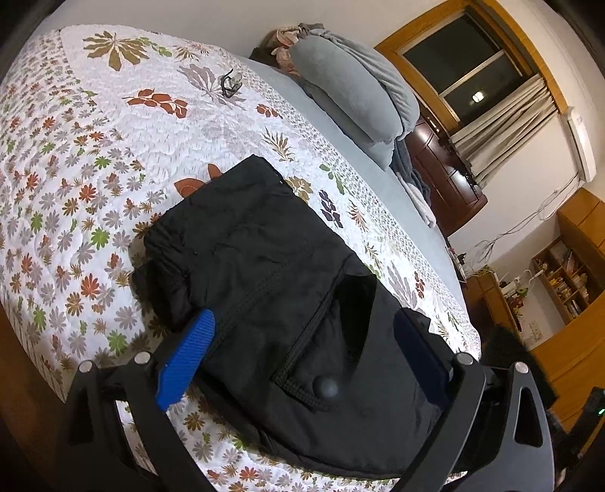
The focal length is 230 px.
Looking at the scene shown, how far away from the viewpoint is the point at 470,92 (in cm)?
136.0

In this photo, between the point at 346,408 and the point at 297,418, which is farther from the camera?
the point at 346,408

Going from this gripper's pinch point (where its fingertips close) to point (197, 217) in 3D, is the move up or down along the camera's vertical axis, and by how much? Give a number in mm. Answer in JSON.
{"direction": "up", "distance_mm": 53}

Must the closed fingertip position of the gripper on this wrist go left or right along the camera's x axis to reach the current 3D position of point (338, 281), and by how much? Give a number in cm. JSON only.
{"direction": "right", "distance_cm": 2.8}

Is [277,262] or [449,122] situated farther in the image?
[449,122]

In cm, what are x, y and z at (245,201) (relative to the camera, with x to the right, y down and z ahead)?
(-4.1, -3.3, 15.8)

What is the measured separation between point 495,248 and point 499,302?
63.8 cm

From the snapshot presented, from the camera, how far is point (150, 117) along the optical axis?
0.170 meters

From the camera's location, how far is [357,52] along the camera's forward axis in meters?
0.828

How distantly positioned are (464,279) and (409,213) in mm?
1392

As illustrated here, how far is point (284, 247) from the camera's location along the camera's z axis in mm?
166

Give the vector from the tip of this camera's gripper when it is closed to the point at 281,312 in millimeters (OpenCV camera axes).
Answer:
(-14, 5, 12)

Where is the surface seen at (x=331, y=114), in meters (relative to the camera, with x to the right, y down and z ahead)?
(0.136, -0.660, 1.003)

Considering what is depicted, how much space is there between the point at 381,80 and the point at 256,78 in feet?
2.312

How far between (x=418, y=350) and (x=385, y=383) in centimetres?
11.5

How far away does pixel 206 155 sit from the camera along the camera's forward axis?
0.211 m

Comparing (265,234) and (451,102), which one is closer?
(265,234)

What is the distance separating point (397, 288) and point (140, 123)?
0.523 m

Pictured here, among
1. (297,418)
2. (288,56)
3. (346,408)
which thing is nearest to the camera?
(297,418)

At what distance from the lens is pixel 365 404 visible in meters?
0.145

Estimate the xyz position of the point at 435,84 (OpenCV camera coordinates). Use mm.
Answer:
(1183, -1486, 1458)

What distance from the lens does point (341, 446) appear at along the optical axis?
0.118 m

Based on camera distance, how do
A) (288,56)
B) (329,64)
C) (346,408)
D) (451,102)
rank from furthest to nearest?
(451,102) → (288,56) → (329,64) → (346,408)

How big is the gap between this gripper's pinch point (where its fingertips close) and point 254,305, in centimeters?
2.9

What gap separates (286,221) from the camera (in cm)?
17.7

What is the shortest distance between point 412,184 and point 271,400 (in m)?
1.540

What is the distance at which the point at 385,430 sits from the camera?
145 millimetres
